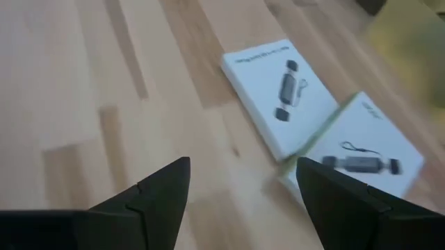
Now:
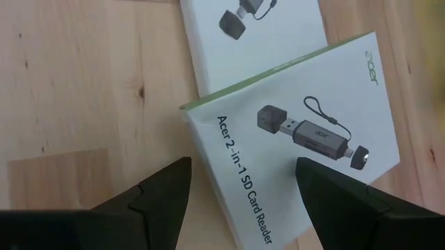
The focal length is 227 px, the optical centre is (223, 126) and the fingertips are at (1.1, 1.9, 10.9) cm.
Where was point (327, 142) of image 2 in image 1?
[369, 164]
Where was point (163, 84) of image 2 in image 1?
[247, 148]
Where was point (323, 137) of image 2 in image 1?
[365, 162]
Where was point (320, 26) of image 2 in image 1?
[330, 96]
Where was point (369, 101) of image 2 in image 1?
[379, 129]
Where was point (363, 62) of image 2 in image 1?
[364, 109]
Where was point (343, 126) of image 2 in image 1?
[371, 150]
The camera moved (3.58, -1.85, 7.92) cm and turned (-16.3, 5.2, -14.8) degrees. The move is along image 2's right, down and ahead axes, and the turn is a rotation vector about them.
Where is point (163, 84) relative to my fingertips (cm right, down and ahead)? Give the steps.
In image 1: (247, 148)
Lens distortion: small
Without the rotation = (247, 148) rotated by (16.3, -5.2, 14.8) degrees = (228, 86)
Shift in x = 228 - 163 = 65 px
Pixels from centre = 228 - 223 = 5 px
Depth = (focal length · move right - pixels from centre · move ahead) / shift = (227 · 3.58 - 5 · 7.92) / 65 = (812.66 - 39.6) / 65 = 773.06 / 65 = 11.9 cm
Right of the camera = (x - centre x) · depth / focal length = (163 - 223) · 11.9 / 227 = -3.1 cm
Down from the camera = (y - centre y) · depth / focal length = (84 - 126) · 11.9 / 227 = -2.2 cm
From the fingertips = (right, down, depth) - fingertips = (-3.1, -2.2, 11.9) - (1.1, 1.9, 10.9) = (-4.2, -4.1, 1.0) cm
If I closed now, would that point be between the fingertips? no
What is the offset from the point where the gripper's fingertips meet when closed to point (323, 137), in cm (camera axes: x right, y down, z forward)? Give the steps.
In image 1: (365, 162)
Lens distortion: small
Without the rotation = (365, 162) rotated by (16.3, -5.2, 14.8) degrees = (330, 128)
Shift in y = 128 - 137 = -9 px, too small to triangulate
Depth by eye ≈ 11.1 cm
Right of the camera = (x - centre x) · depth / focal length = (323 - 223) · 11.1 / 227 = 4.9 cm
Down from the camera = (y - centre y) · depth / focal length = (137 - 126) · 11.1 / 227 = 0.5 cm
From the fingertips = (right, down, depth) - fingertips = (4.9, 0.5, 11.1) - (1.1, 1.9, 10.9) = (3.8, -1.4, 0.2) cm
If I closed now, would that point be between the fingertips? maybe
